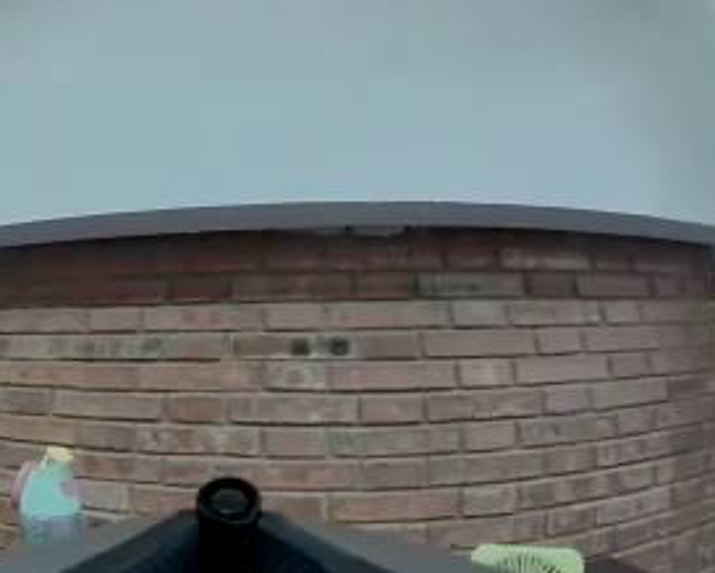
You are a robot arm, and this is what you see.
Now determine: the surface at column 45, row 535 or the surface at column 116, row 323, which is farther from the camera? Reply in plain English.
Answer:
It's the surface at column 116, row 323.
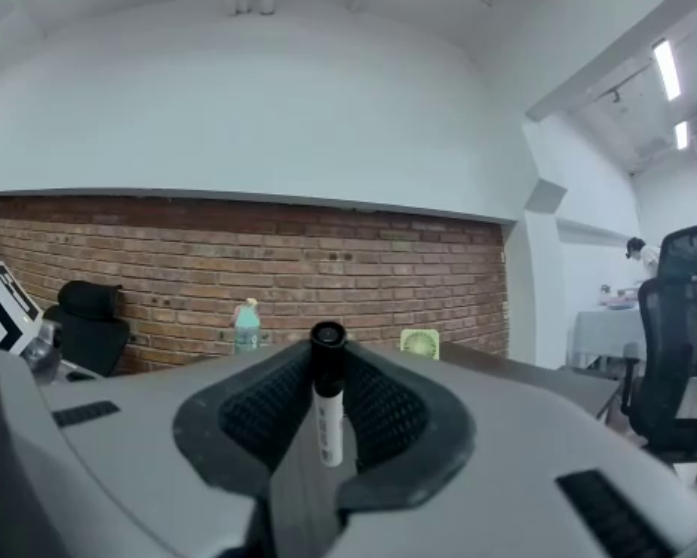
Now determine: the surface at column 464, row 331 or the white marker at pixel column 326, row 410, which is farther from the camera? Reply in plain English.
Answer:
It's the surface at column 464, row 331.
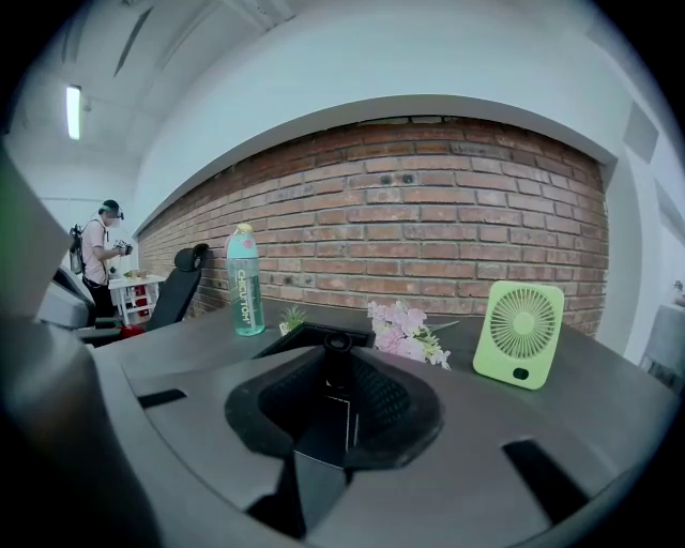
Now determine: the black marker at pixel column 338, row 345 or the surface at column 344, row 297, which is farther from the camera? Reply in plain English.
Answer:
It's the surface at column 344, row 297.
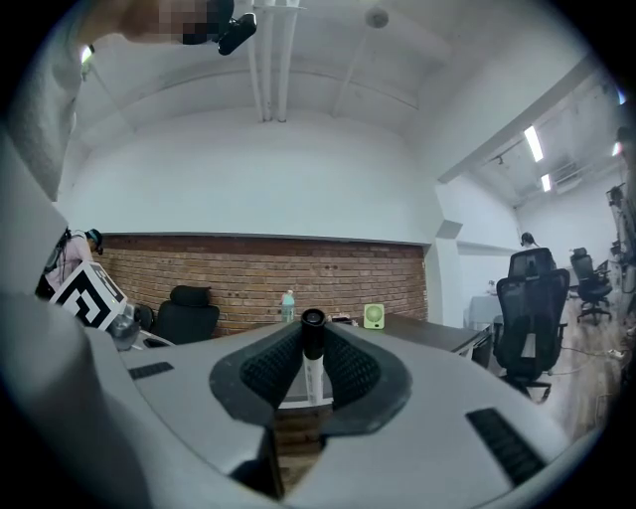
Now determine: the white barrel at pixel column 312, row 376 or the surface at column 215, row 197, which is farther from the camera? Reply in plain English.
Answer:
It's the surface at column 215, row 197.
